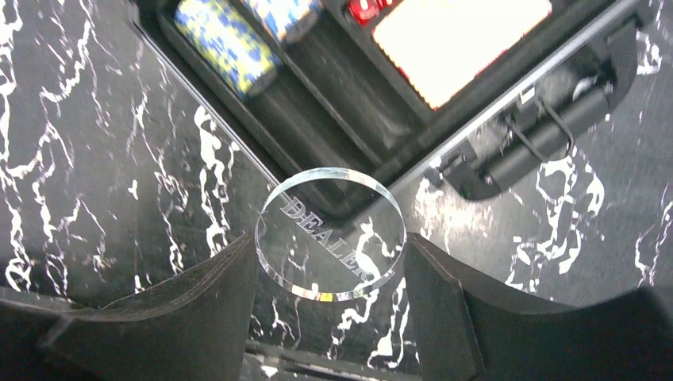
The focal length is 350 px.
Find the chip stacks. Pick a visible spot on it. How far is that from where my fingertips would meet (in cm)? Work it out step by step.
Where the fingertips would meet: pixel (332, 238), depth: about 14.9 cm
Chip stacks: pixel (226, 44), depth: about 22.2 cm
Ahead = object depth - fingertip depth = 22.2 - 14.9 = 7.3 cm
Right of the fingertips: about -7.0 cm
Down from the fingertips: about -11.6 cm
Distance = sqrt(ahead^2 + right^2 + down^2) = sqrt(7.3^2 + (-7.0)^2 + (-11.6)^2) = 15.4 cm
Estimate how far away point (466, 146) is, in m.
0.22
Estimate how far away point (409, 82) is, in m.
0.23
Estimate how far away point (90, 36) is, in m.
0.28
